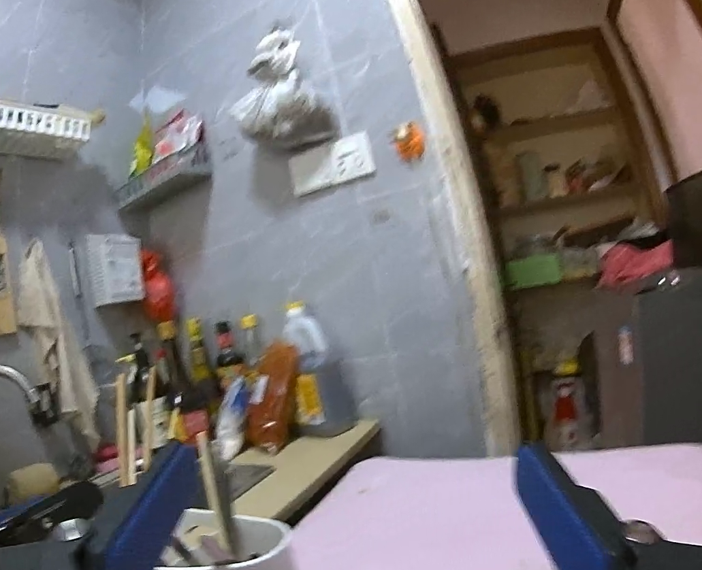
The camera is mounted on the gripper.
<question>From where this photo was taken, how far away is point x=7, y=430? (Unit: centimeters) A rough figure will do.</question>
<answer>I'd estimate 56cm.</answer>
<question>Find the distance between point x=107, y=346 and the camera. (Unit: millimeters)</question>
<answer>832mm from the camera.</answer>
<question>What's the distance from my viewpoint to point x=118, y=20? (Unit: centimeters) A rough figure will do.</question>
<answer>The depth is 96cm.</answer>
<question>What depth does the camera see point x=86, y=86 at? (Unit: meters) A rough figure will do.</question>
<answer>That's 0.86m.</answer>
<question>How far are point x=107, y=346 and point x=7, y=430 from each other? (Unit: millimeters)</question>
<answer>About 318mm, straight-line.</answer>
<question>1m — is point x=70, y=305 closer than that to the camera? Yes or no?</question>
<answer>yes</answer>
